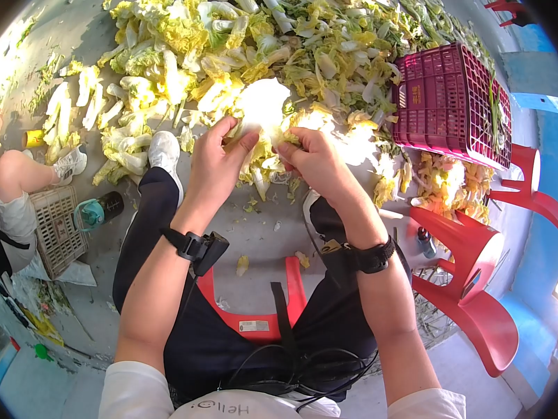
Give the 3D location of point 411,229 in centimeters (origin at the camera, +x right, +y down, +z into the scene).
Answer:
(70.6, 10.2, 97.4)

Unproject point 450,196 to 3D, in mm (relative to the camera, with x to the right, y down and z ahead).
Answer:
(925, -78, 875)

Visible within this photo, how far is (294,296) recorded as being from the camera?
65.5 cm

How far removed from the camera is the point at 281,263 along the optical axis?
0.908 meters

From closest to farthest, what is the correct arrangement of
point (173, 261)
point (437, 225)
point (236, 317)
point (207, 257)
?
1. point (173, 261)
2. point (207, 257)
3. point (236, 317)
4. point (437, 225)

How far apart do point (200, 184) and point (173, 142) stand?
544mm

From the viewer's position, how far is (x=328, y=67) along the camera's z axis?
2.152 feet

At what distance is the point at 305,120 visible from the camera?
738 mm

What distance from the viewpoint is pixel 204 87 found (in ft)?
2.171

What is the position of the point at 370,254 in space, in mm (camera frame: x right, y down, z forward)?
(117, 56, 250)

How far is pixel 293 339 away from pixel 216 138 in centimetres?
41.0

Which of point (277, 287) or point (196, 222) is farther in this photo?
point (277, 287)

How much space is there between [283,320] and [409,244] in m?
0.871

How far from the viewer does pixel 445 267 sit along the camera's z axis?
1.046m

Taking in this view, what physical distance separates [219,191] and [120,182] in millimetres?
751

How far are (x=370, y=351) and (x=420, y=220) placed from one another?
0.796 m

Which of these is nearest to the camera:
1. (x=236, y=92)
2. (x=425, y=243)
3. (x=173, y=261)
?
(x=173, y=261)

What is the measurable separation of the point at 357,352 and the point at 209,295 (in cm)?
46.6

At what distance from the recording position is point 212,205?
27.2 cm

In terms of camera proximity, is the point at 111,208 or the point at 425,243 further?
the point at 425,243

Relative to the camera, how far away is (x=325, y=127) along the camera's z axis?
30.18 inches

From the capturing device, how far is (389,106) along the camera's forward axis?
2.392 ft

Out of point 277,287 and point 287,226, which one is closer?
point 277,287
